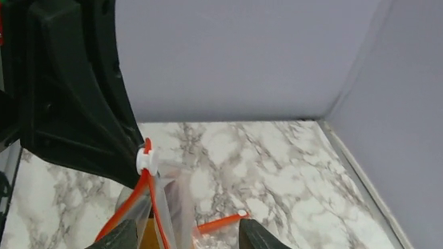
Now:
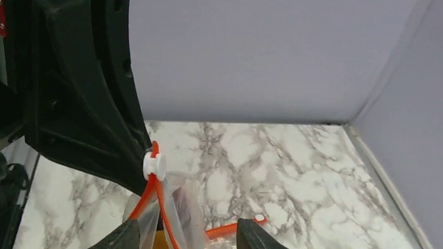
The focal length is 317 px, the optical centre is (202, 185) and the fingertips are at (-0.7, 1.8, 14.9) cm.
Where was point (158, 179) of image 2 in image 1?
[151, 174]
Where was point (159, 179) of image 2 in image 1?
[152, 174]
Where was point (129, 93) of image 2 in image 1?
[119, 92]
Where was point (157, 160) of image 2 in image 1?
[150, 156]
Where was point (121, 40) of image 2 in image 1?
[109, 43]
